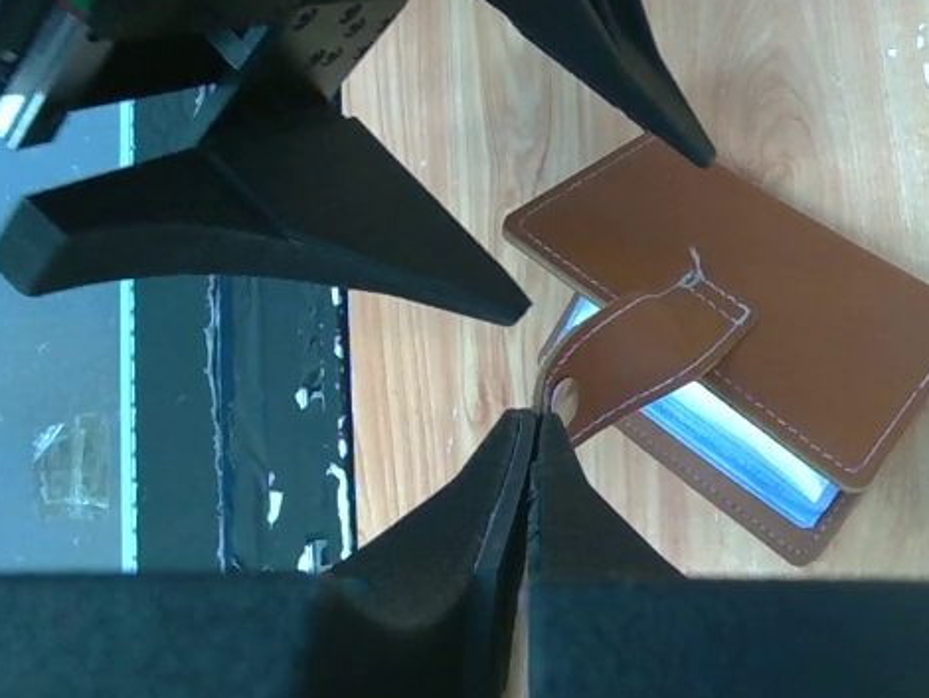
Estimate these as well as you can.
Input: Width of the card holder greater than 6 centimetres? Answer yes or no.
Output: yes
